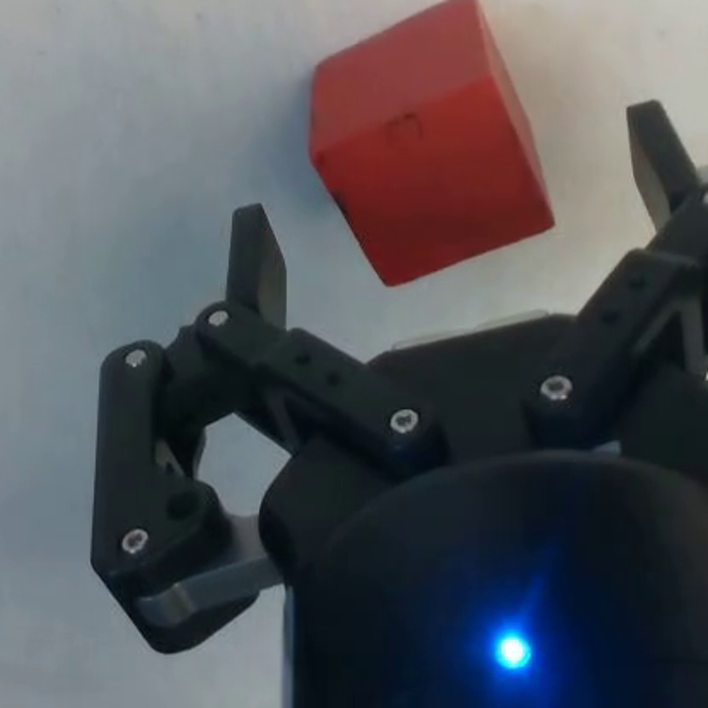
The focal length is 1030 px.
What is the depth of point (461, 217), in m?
0.265
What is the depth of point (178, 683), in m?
0.508
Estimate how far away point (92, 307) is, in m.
0.356
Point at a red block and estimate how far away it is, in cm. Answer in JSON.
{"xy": [423, 149], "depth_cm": 25.2}
